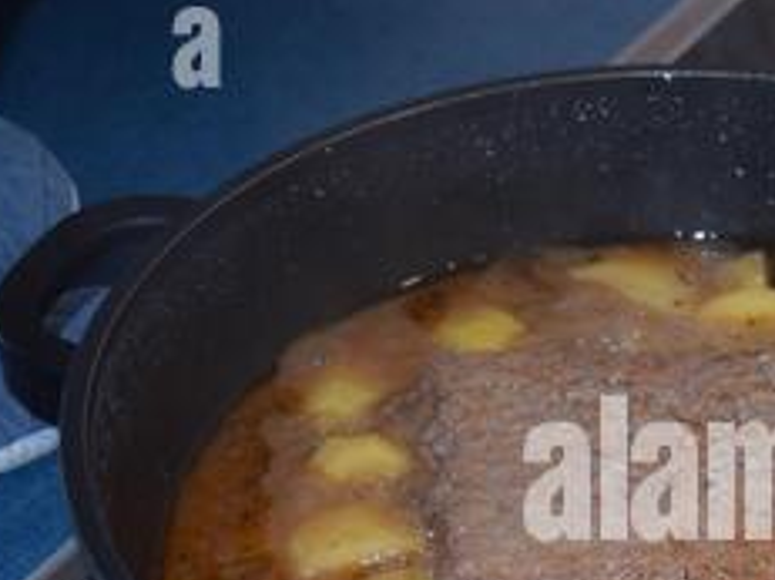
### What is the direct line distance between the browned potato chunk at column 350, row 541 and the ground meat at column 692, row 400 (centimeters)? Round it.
Looks like 10 centimeters.

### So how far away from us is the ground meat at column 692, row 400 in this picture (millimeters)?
Roughly 816 millimeters from the viewpoint.

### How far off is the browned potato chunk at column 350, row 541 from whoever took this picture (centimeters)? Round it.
Approximately 79 centimeters.

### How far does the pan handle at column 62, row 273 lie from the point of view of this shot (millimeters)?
Roughly 796 millimeters.

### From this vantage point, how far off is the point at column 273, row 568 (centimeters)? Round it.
About 79 centimeters.

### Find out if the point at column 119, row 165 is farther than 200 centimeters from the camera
No

